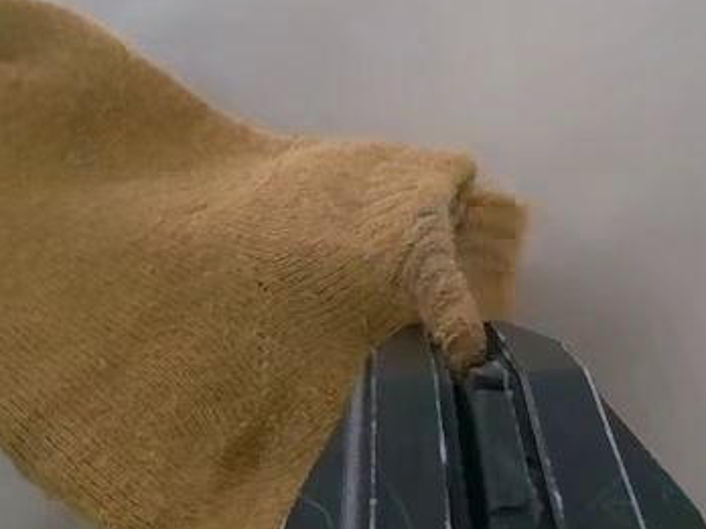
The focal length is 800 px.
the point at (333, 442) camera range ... 0.069 m
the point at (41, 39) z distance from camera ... 0.166 m
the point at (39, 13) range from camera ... 0.169 m
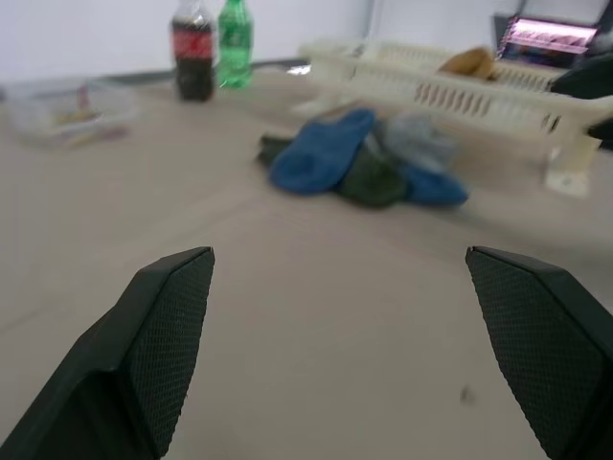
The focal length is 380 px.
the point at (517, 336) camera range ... 0.079 m
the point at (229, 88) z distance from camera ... 0.676 m
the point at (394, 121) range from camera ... 0.422 m
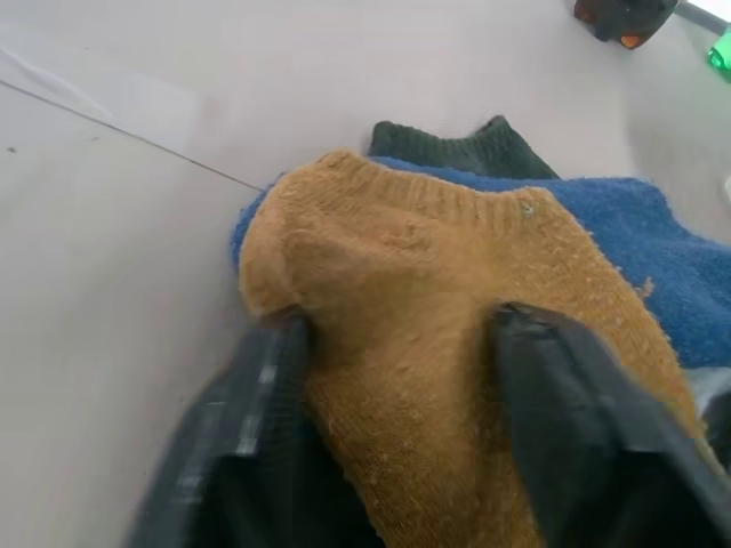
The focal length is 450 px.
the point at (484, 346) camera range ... 0.094 m
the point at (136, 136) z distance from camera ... 0.150 m
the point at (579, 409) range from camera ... 0.063 m
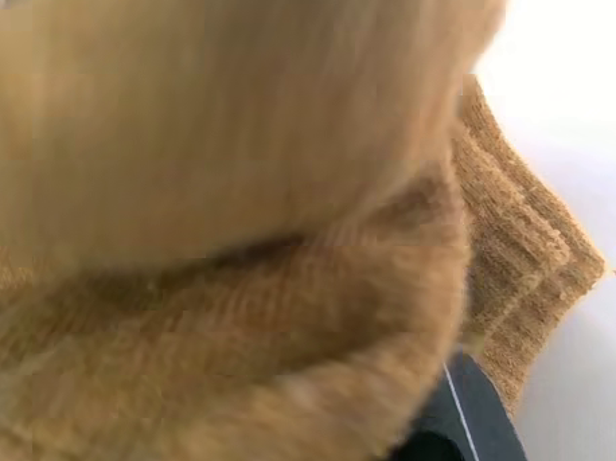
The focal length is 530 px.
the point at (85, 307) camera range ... 0.062 m
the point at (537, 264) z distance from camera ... 0.101 m
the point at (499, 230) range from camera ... 0.100 m
